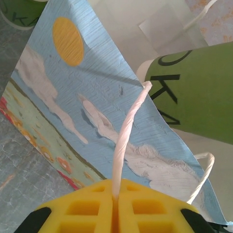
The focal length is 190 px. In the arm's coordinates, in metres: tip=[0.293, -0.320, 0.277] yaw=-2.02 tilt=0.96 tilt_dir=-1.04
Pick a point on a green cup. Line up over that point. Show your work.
Green cup: pixel (212, 94)
Where the gripper would land: (13, 179)
Gap right in the picture ≈ 0.060 m
Gap up in the picture ≈ 0.055 m
Picture right, in the arm's axes = (cos(yaw), sin(yaw)) = (cos(-2.02), sin(-2.02)) = (-0.434, -0.901)
Picture up, in the arm's axes = (-sin(yaw), cos(yaw)) = (0.901, -0.434)
Move = gap right · picture right + gap up · picture up = 0.060 · (-0.434, -0.901) + 0.055 · (0.901, -0.434) = (0.024, -0.078) m
Goal = tip + move = (0.293, -0.320) + (0.024, -0.078) = (0.317, -0.398) m
Length of the move = √(0.024² + (-0.078)²) = 0.082 m
Already lined up (within 0.02 m)? 0.082 ≥ 0.02, so no
